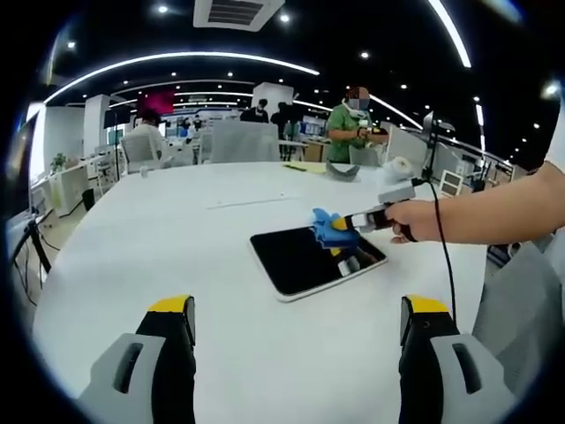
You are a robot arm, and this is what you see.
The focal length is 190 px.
Input: Roughly how far is point column 332, row 371 from point column 239, row 277 in the actual scene?
[a] 18.3 centimetres [b] 64.5 centimetres [c] 121.0 centimetres [d] 34.4 centimetres
Output: a
Input: Which of point column 229, row 141 and point column 139, row 211 is the camera farther from?
[a] point column 229, row 141 [b] point column 139, row 211
Output: a
Input: camera to point column 332, row 371 distance pls
[a] 8.2 centimetres [b] 14.4 centimetres [c] 25.4 centimetres
Output: b
Input: Is point column 312, row 94 nearer to the point the photo was taken from than point column 239, row 277?
[a] Yes [b] No
Output: b
